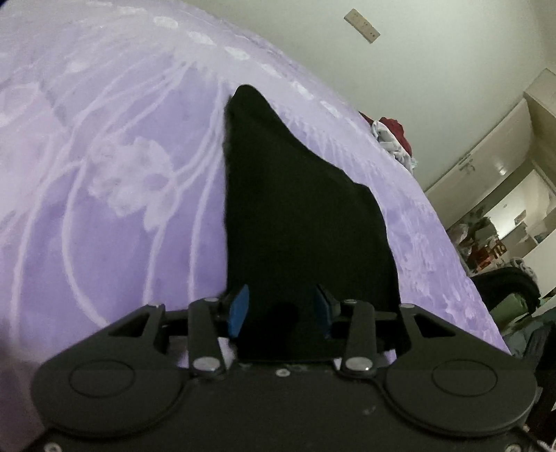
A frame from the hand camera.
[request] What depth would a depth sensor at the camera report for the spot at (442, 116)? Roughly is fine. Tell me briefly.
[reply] Roughly 159 centimetres.
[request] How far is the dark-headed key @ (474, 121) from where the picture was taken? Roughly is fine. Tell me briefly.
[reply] I don't see a dark-headed key.
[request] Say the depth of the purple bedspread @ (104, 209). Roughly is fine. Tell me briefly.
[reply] 12 centimetres, roughly.
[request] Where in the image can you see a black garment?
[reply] (299, 226)
